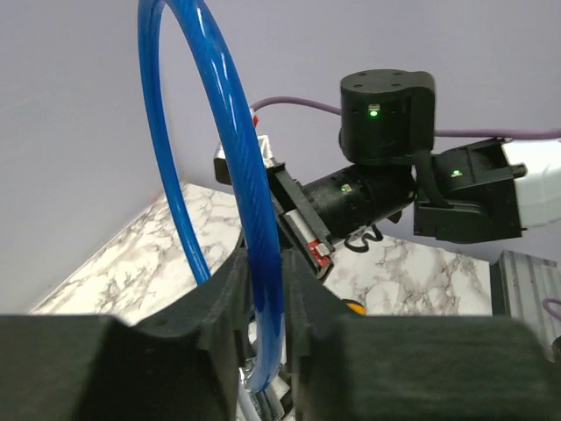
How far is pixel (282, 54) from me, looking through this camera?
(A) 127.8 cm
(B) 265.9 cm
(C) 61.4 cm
C
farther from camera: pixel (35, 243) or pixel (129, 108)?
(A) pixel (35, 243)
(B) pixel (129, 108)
B
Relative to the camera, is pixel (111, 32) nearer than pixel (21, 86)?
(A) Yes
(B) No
B
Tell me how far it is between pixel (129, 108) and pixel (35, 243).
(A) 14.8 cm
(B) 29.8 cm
B
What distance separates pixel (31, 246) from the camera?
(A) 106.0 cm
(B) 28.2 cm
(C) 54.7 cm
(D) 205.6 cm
C
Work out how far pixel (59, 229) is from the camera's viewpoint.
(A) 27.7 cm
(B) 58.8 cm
B
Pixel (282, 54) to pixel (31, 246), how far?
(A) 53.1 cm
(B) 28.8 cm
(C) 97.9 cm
A
